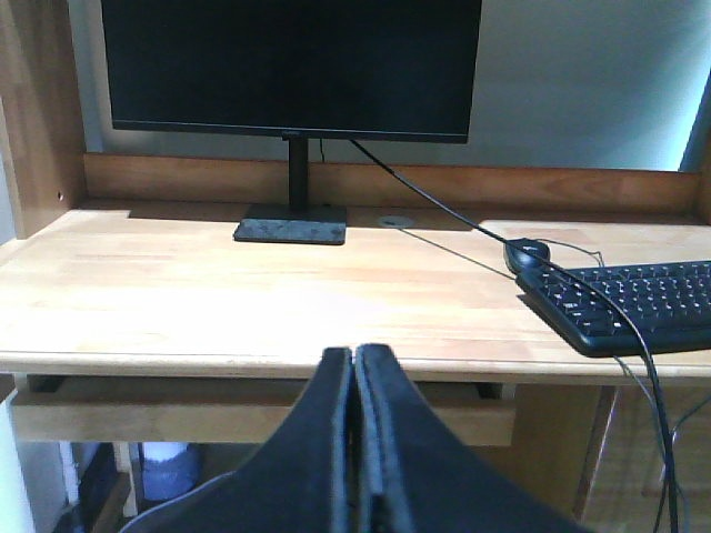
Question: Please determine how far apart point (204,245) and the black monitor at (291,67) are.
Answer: About 11.6in.

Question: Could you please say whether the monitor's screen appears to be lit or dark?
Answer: The monitor's screen is dark.

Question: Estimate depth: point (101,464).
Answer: About 47.3in.

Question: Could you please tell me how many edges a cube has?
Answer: Twelve edges.

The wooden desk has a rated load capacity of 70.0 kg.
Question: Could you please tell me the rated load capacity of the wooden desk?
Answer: The wooden desk's rated load capacity is 70.0 kg.

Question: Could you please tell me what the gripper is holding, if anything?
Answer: Nothing.

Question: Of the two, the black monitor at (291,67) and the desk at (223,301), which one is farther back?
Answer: The black monitor.

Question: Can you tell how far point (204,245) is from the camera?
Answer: About 32.4in.

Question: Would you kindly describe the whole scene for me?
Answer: A light wooden desk stands in front of a pale, partly see-through panel, with a black monitor on a stand towards the back. A black keyboard and a mouse are on the right, with dark cables running across the desk and over its front edge. The dark jaws of the gripper reach up from the bottom of the view.

